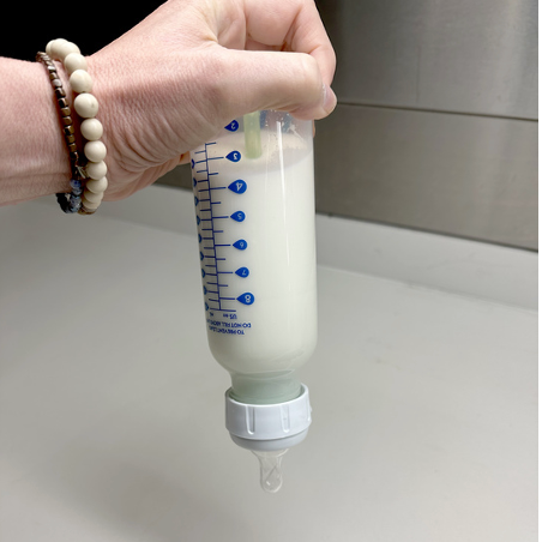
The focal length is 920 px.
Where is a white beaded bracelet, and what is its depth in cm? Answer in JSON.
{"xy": [88, 122], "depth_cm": 39.3}
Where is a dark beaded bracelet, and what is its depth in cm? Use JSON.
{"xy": [70, 140], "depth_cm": 39.7}
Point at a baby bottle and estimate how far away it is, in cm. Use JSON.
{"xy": [259, 276], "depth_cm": 42.2}
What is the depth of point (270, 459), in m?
0.458
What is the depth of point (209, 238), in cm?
42.8
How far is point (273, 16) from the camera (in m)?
0.478
